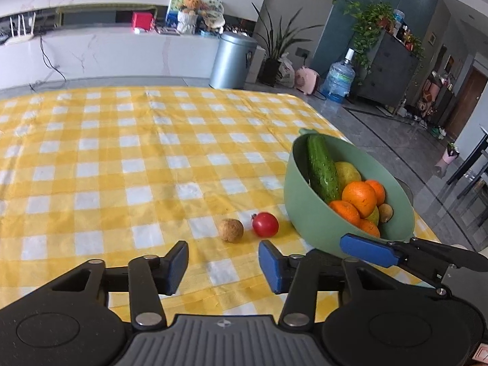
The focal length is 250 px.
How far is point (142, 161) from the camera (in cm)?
33.3
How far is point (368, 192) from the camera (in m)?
0.253
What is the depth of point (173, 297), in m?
0.211
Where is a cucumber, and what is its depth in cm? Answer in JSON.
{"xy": [322, 171], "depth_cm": 30.2}
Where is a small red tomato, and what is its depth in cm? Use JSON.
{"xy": [264, 223], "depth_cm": 28.0}
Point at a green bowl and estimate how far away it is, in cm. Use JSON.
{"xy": [320, 226], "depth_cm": 24.9}
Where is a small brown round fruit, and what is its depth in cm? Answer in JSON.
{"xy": [230, 229], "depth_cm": 26.0}
